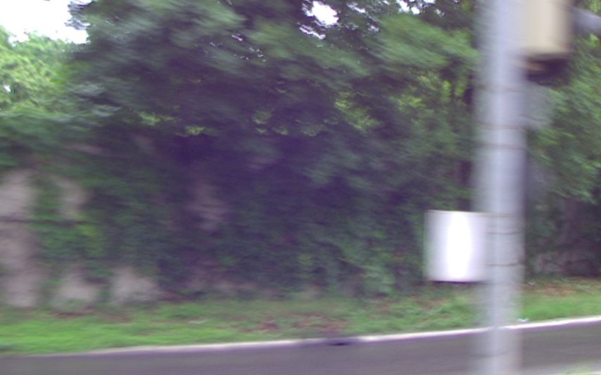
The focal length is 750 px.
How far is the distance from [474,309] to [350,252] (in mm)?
2229

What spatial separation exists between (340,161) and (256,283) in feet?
9.83

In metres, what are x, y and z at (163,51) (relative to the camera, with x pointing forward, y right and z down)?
(10.29, -1.91, -1.81)

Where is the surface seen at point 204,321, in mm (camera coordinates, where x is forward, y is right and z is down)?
(11084, -1458, 1939)

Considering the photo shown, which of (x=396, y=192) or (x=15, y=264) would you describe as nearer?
(x=15, y=264)

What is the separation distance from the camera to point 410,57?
10.3 meters

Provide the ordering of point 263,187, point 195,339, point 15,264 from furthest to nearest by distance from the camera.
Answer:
1. point 263,187
2. point 15,264
3. point 195,339

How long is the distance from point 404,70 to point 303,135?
2328 mm

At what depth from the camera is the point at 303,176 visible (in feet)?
42.6

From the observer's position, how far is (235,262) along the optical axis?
1310 cm

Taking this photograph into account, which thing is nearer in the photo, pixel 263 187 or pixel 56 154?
pixel 56 154

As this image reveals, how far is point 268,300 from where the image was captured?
41.2ft

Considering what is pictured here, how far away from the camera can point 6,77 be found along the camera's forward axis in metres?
49.3

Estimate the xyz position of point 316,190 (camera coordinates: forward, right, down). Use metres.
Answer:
(13.10, 0.25, 0.06)

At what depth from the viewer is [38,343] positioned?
9.50 meters

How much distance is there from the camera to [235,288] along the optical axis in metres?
13.3

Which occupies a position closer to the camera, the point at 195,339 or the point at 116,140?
the point at 195,339

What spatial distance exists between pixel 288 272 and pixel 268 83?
11.6 feet

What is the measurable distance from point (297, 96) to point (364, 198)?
3.06m

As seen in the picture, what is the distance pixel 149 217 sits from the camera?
40.6 ft

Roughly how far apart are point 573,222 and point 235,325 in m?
12.1

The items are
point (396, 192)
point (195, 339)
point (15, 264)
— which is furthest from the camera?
point (396, 192)

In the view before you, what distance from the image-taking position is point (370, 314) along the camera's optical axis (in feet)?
40.4
